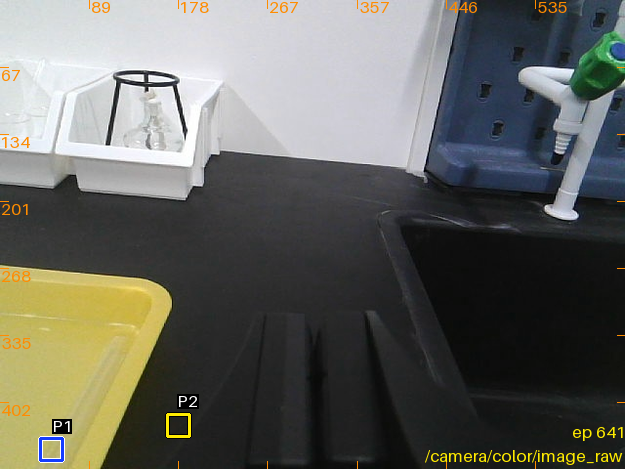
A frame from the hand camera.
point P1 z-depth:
27.9 centimeters
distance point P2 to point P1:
7.1 centimeters
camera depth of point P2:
30.1 centimeters
